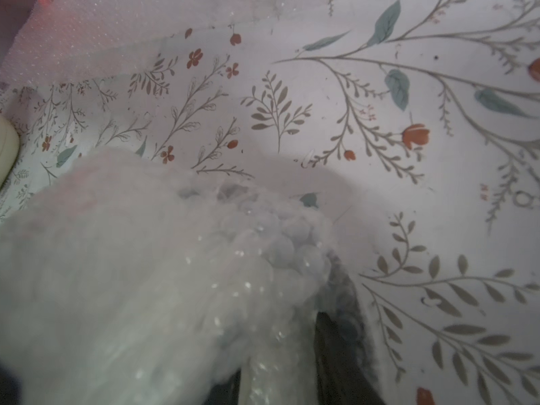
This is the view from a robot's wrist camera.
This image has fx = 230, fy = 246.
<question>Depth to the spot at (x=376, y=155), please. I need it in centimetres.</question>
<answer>11.1 cm</answer>
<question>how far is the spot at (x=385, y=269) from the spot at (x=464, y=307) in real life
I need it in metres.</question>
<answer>0.030 m</answer>
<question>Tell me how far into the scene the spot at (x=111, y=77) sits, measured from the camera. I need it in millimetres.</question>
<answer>239 mm</answer>
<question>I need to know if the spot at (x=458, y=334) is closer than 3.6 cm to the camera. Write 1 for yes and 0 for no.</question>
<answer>0</answer>
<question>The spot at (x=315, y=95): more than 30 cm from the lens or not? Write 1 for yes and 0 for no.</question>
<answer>0</answer>
